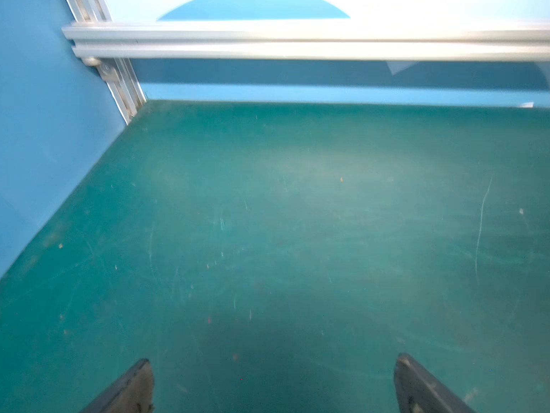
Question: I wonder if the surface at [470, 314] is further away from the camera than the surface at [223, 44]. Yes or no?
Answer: no

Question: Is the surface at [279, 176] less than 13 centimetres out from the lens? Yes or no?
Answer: no

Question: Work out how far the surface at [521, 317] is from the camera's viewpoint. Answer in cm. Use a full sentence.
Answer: The depth at the surface at [521, 317] is 16.1 centimetres.

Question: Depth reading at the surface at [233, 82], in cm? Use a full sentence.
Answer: The camera is separated from the surface at [233, 82] by 35.9 centimetres.

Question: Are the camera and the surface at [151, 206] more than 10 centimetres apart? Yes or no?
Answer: yes

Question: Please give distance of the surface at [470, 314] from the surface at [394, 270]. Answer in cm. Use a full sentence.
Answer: The vector from the surface at [470, 314] to the surface at [394, 270] has a length of 5.2 centimetres.

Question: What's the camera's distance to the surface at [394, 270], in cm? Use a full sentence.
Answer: The surface at [394, 270] lies at roughly 18.4 centimetres from the camera.

